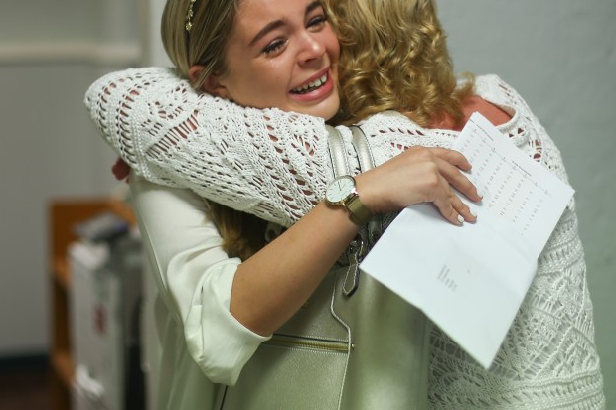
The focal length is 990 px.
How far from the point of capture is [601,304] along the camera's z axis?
2004 mm

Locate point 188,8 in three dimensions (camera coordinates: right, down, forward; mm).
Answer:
(-161, -264, 1322)

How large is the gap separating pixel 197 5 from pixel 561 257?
1.93 ft

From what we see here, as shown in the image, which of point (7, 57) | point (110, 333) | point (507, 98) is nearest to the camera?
point (507, 98)

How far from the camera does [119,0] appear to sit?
3998mm

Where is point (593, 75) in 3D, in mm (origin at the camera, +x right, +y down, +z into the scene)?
(562, -254, 1928)

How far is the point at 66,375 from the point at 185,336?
2089mm

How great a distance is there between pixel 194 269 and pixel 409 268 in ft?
1.03

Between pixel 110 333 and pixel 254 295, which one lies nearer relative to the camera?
pixel 254 295

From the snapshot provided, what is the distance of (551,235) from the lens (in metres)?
1.30

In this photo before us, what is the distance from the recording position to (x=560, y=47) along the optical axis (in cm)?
190

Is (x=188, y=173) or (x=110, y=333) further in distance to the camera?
(x=110, y=333)

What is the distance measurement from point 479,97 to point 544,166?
0.14 meters

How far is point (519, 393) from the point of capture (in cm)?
125

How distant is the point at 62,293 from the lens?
3.34 meters

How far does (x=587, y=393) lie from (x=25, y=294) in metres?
3.47

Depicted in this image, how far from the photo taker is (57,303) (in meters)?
3.34

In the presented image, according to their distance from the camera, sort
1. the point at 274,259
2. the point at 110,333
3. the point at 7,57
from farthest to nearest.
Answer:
1. the point at 7,57
2. the point at 110,333
3. the point at 274,259

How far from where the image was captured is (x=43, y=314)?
14.4 feet

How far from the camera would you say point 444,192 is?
3.71ft

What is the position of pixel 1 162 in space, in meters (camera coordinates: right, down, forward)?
(-1.32, -0.18, 4.27)

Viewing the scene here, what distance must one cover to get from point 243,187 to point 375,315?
0.23m

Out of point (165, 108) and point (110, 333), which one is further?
point (110, 333)
